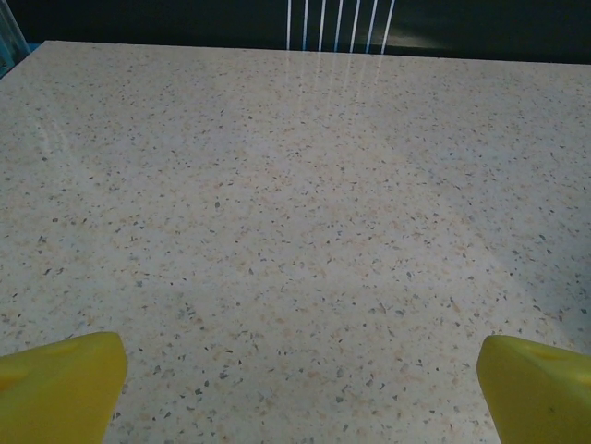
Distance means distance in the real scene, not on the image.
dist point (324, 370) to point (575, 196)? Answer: About 22.8 cm.
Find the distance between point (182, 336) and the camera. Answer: About 17.5 cm.
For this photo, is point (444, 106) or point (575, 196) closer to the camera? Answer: Point (575, 196).
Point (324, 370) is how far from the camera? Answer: About 16.7 cm.
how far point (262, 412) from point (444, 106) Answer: About 30.6 cm.
